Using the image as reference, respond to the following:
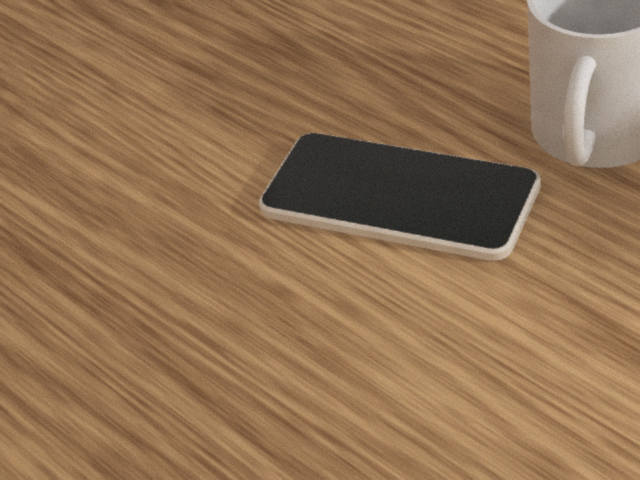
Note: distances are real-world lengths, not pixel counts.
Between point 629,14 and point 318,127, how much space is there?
187mm

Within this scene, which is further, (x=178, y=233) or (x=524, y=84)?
(x=524, y=84)

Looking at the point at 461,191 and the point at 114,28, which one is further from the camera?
the point at 114,28

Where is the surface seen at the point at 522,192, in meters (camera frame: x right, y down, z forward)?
(0.107, -0.025, 0.782)

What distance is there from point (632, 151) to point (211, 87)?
26.1 centimetres

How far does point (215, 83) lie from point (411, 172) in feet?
0.527

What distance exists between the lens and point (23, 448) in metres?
0.705

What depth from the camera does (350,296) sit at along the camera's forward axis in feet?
2.469

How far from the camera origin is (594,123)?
0.781 metres

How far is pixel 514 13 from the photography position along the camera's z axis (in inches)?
36.10

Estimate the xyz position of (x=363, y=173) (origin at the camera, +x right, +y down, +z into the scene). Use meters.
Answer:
(0.024, -0.037, 0.809)

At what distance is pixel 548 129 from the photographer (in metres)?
0.803

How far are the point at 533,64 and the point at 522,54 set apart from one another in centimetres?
9.7

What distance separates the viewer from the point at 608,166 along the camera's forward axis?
800mm

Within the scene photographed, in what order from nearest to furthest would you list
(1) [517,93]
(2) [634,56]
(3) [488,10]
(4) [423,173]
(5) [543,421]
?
(5) [543,421] < (2) [634,56] < (4) [423,173] < (1) [517,93] < (3) [488,10]

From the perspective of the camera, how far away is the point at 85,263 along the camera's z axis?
0.796 metres

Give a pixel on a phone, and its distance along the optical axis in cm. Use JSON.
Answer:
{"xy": [402, 195], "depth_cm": 79.2}

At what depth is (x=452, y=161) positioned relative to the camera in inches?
31.79
